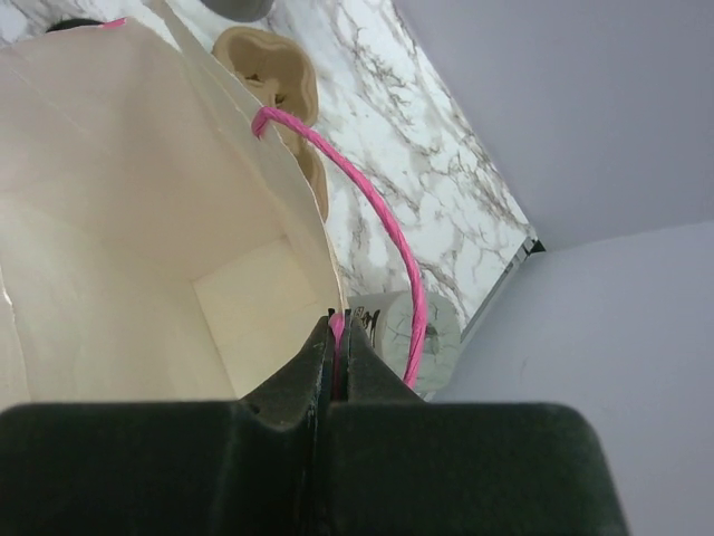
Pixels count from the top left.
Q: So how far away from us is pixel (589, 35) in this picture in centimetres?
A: Around 51.5 centimeters.
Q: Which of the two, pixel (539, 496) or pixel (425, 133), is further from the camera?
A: Pixel (425, 133).
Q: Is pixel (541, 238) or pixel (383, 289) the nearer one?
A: Pixel (383, 289).
